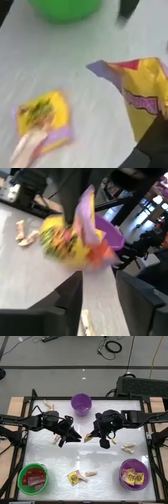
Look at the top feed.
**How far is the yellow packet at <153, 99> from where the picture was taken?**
107 millimeters

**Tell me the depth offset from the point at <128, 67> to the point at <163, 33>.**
321 millimeters

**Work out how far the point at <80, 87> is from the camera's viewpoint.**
431 millimeters

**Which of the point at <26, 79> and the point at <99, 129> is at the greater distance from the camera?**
the point at <26, 79>

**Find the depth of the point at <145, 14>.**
467 millimeters

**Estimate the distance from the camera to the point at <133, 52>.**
435 millimeters

